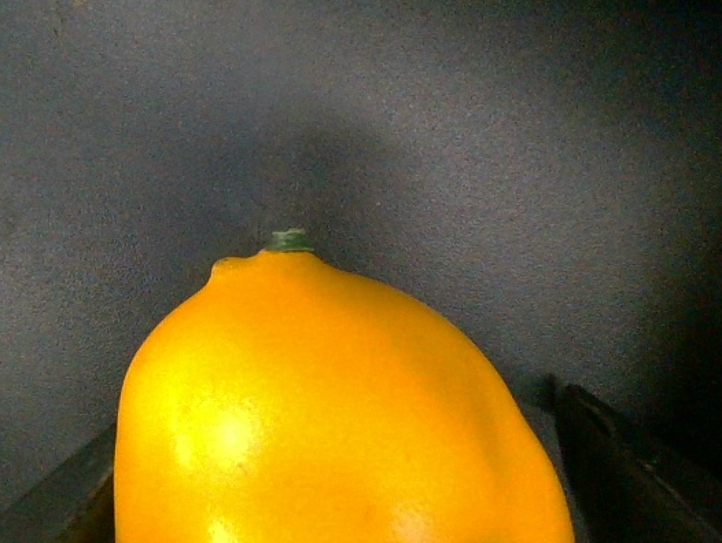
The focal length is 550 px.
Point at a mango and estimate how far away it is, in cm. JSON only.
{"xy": [342, 491], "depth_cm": 5.9}
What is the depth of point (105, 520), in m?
0.07
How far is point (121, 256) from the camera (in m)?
0.10
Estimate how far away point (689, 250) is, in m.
0.10
